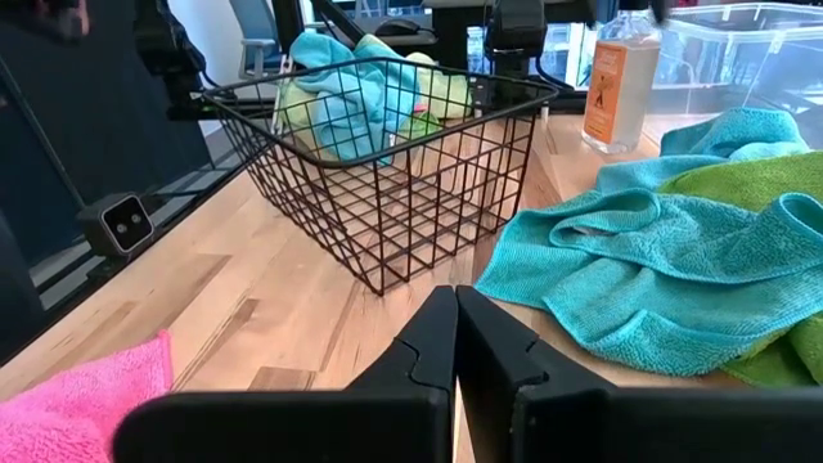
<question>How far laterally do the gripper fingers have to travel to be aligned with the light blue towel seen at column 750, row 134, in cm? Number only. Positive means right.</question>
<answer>29.3</answer>
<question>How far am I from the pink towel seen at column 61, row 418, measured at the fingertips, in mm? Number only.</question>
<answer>254</answer>
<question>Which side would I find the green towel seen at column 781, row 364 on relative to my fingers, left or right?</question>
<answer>right</answer>
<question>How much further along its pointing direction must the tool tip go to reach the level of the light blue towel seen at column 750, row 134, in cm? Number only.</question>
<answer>29.2</answer>
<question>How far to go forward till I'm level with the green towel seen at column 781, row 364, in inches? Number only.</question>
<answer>4.0</answer>
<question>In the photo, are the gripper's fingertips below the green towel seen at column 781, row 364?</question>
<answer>no</answer>
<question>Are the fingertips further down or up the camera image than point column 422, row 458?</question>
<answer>up</answer>
